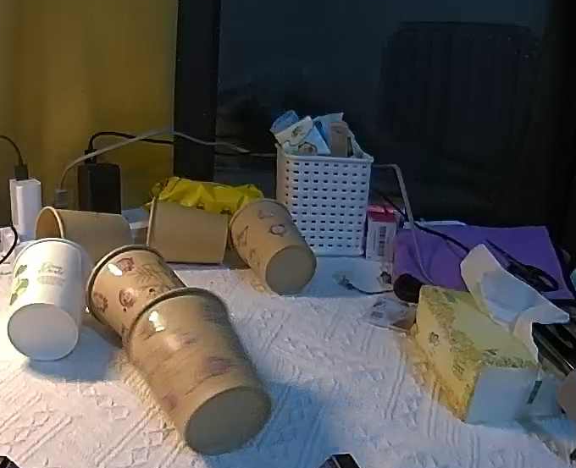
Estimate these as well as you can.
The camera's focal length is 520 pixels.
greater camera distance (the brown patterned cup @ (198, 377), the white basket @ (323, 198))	The white basket
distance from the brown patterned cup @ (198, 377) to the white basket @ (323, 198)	344 mm
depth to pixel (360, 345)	414 mm
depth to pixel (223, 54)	653 mm
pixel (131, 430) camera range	286 mm
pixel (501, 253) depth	564 mm
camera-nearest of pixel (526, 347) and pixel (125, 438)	Pixel (125, 438)
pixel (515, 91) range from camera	1023 mm
